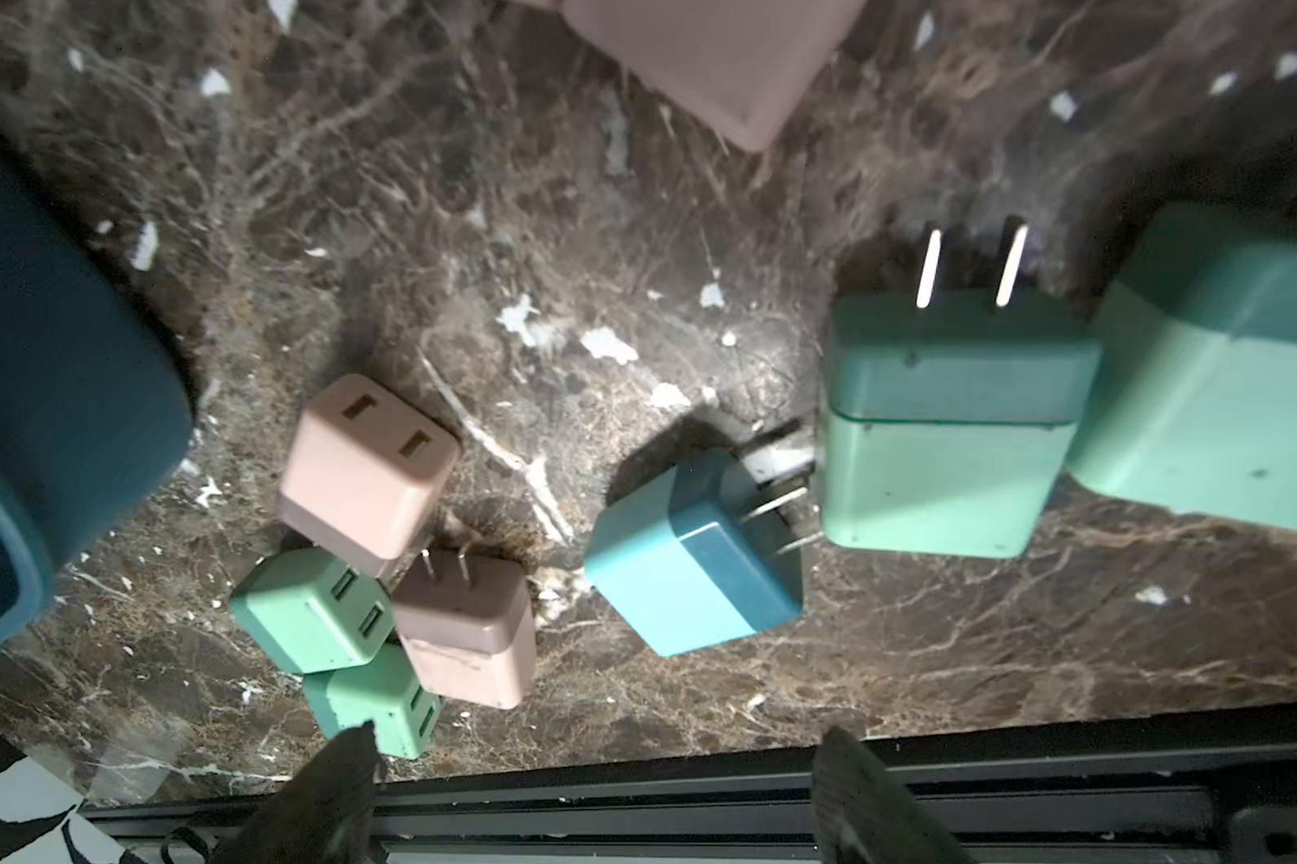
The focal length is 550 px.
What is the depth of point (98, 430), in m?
0.155
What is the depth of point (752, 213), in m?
0.116
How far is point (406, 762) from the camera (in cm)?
29.4
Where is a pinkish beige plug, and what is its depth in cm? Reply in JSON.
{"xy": [368, 465], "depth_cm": 14.8}
